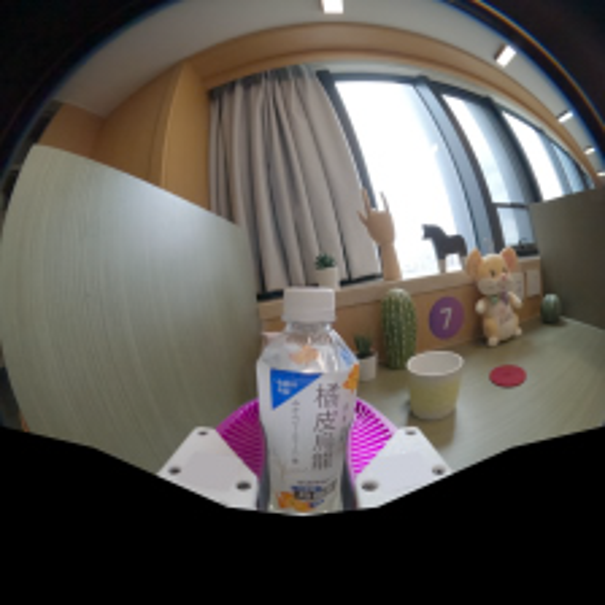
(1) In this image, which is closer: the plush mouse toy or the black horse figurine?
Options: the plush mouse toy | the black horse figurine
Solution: the plush mouse toy
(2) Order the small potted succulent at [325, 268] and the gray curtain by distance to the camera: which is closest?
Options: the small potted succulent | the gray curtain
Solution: the small potted succulent
